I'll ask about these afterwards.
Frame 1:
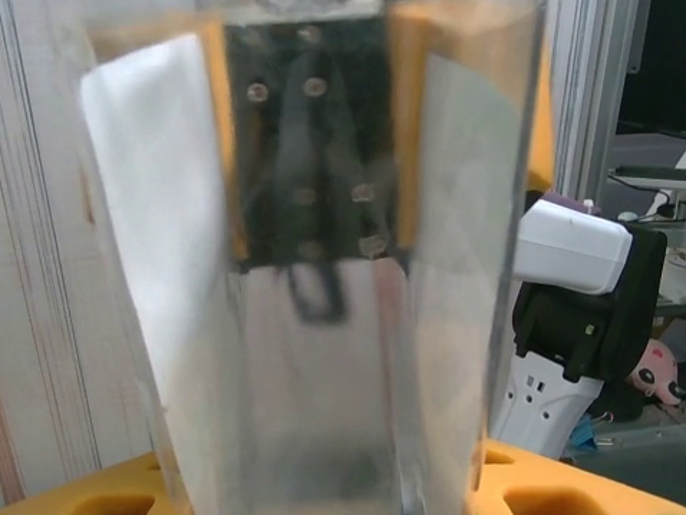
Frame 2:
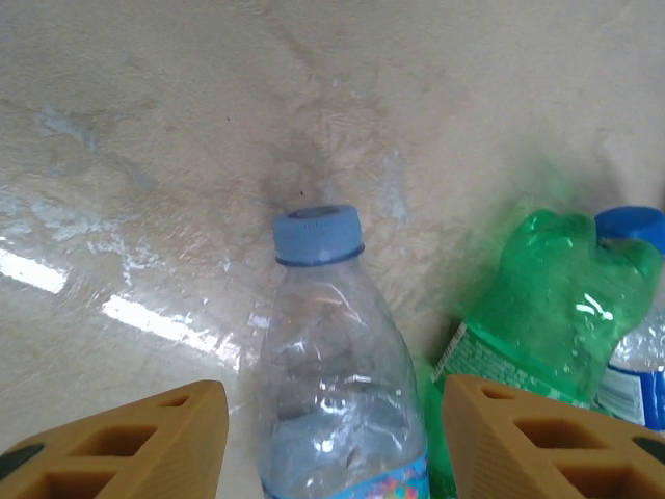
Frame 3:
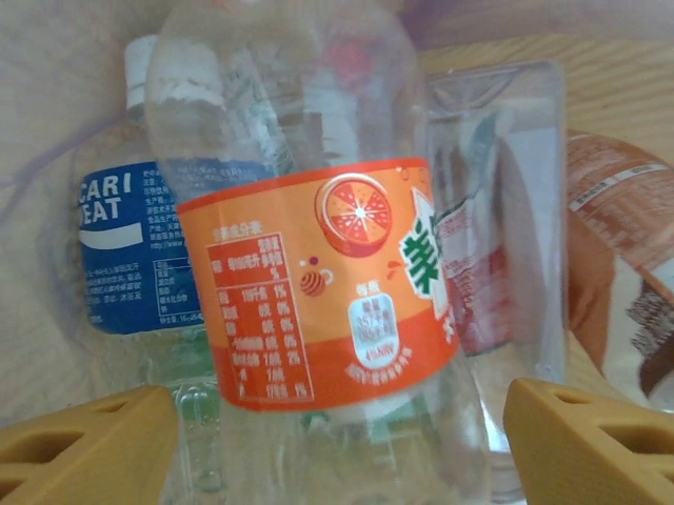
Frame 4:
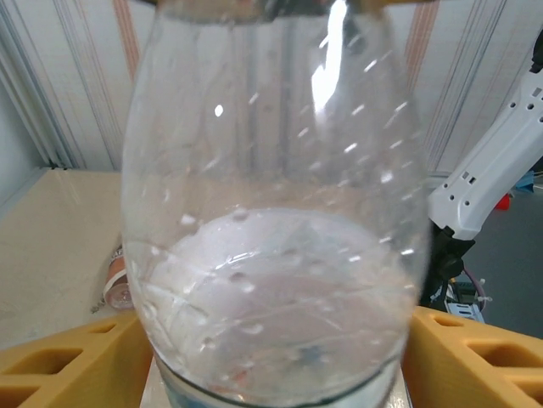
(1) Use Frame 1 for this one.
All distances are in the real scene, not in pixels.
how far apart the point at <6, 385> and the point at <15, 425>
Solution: 61 mm.
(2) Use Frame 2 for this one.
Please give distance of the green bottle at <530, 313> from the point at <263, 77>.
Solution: 142 mm.
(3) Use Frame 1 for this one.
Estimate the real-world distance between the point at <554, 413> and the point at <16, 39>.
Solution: 625 mm.
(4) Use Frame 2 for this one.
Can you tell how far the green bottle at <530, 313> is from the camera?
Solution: 169 mm.
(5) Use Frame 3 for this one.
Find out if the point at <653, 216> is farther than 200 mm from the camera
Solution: Nope.
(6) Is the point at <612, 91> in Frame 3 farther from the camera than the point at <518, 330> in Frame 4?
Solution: Nope.
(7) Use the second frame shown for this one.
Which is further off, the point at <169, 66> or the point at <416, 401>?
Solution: The point at <416, 401>.
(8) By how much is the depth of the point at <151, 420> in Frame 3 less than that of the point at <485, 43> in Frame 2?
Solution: 87 mm.
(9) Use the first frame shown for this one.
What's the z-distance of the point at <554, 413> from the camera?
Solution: 454 mm.
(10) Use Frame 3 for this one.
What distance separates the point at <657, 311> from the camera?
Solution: 105 mm.
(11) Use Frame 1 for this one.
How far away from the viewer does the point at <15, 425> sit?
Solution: 709 mm.
